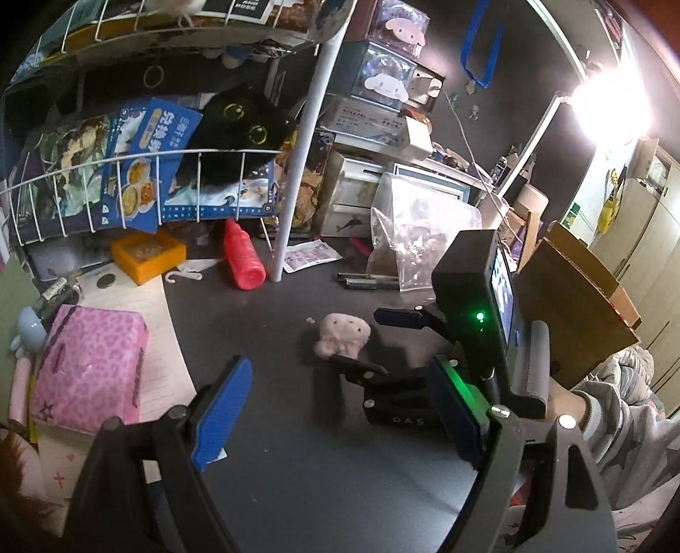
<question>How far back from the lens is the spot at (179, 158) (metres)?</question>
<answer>It's 0.166 metres away.</answer>
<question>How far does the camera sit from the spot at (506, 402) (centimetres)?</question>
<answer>The spot at (506, 402) sits about 12.3 centimetres away.</answer>
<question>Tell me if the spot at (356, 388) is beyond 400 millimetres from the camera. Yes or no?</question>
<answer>no</answer>
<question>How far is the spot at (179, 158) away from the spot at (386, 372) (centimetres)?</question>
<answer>Approximately 24.1 centimetres.</answer>
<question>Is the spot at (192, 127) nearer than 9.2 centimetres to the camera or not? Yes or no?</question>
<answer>no</answer>
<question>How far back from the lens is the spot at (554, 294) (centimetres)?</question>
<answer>Maybe 19.6 centimetres.</answer>
